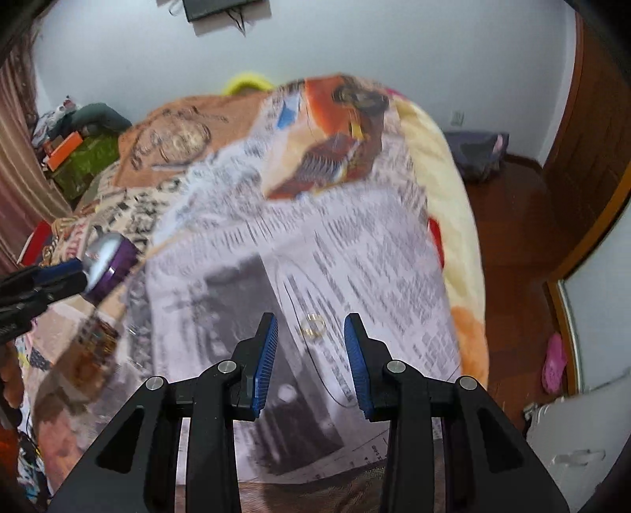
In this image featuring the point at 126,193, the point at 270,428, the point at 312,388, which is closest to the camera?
the point at 270,428

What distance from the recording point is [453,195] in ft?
1.103

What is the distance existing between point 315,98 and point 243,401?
0.641 meters

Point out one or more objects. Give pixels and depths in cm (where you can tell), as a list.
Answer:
- small gold ring (313,326)
- bedspread (355,244): 22.2 cm
- box (109,263): 21.9 cm

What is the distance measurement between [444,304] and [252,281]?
0.168 m

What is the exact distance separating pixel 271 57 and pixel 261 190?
115.8cm

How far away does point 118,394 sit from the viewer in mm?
129

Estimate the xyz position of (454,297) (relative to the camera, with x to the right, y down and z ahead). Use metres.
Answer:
(0.179, 0.044, 0.256)

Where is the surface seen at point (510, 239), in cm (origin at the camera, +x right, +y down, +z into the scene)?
(97.7, -10.2, 86.4)

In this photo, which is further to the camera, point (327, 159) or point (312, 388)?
point (327, 159)

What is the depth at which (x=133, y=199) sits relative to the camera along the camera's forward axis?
14.80 inches

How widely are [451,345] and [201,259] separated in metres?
0.227

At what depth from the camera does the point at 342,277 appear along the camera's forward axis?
8.05 inches

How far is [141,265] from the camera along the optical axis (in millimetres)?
212

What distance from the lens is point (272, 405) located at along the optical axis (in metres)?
0.140

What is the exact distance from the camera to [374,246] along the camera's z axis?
0.219 m

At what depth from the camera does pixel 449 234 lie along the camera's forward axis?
0.301 meters

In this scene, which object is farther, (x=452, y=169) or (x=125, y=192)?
(x=125, y=192)
